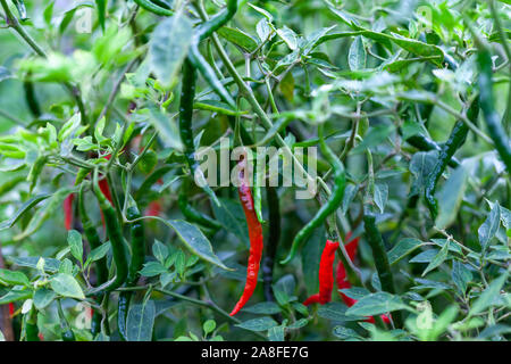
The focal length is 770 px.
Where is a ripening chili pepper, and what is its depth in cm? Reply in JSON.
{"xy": [252, 238], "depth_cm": 63.3}
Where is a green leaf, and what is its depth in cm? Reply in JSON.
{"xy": [169, 47], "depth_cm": 47.7}
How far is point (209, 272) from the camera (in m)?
0.729
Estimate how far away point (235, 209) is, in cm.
73.6
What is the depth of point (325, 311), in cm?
64.7
